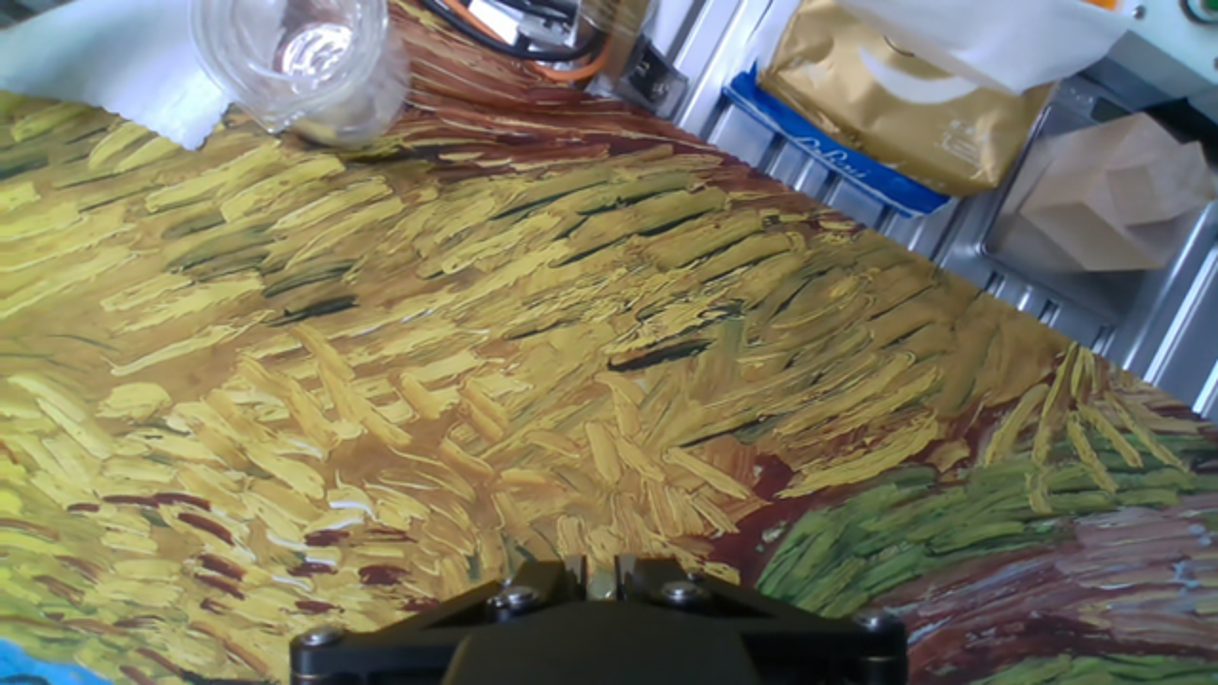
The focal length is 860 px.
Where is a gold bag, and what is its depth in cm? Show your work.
Location: (933, 124)
Edge pixels: (775, 54), (1021, 148)
Apparent size = √((1021 - 775)² + (148 - 54)²) = 263 px
Actual size ≈ 13.4 cm
Distance = focal length × actual size / apparent size = 860 × 13.4 / 263 = 43.8 cm
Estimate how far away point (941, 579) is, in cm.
53.4
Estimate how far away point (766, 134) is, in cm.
51.5
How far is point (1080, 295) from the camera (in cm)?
53.3
